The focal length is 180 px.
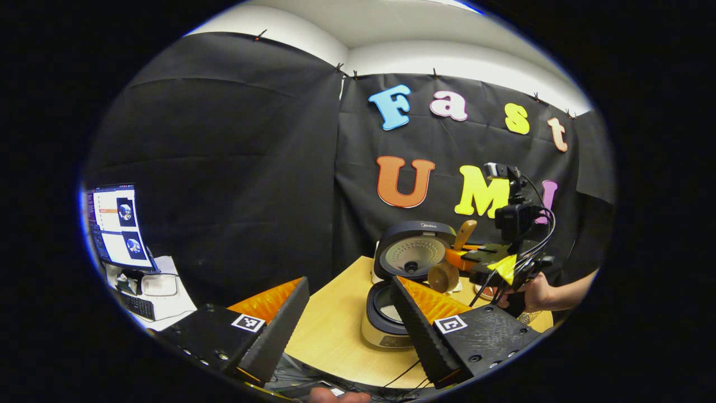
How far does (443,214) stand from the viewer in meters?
0.862

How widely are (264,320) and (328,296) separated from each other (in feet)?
1.901

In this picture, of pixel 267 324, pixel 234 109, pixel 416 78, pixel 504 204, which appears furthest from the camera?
pixel 416 78

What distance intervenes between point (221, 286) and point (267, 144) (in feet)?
2.594

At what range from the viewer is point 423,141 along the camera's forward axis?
881 millimetres

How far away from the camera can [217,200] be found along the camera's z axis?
557mm

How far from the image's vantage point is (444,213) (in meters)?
0.859

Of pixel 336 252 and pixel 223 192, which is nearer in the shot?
pixel 223 192

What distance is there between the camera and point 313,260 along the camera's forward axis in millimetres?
996

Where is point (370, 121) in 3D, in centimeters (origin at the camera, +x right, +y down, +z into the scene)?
(8.4, -57.0, 97.9)

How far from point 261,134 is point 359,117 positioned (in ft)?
2.007

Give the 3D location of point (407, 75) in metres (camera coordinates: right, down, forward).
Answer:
(0.327, -0.937, 0.834)

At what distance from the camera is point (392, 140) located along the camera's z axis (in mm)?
943

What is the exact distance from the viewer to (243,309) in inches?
2.95

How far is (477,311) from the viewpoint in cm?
6.4

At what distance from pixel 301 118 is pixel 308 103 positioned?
11.4cm

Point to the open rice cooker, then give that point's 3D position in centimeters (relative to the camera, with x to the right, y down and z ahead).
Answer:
(379, 317), at (5.2, 29.6, 33.1)

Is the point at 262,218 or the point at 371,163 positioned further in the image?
the point at 371,163

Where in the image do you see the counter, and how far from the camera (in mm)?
[336,329], 391 mm
